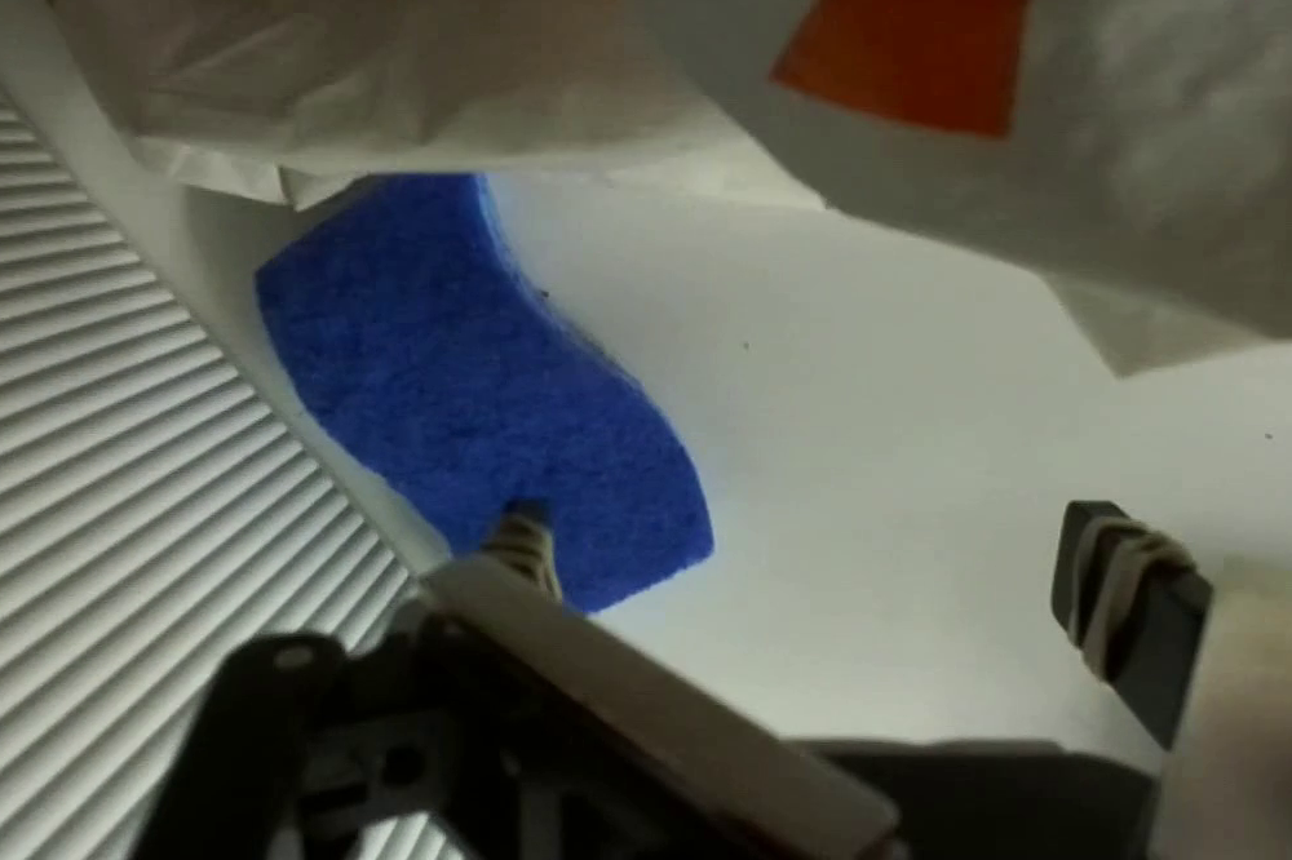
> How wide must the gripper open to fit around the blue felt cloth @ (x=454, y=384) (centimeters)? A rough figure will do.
6 centimeters
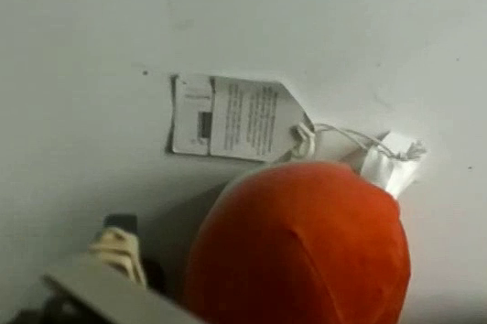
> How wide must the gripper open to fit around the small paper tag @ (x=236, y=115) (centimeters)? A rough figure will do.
3 centimeters
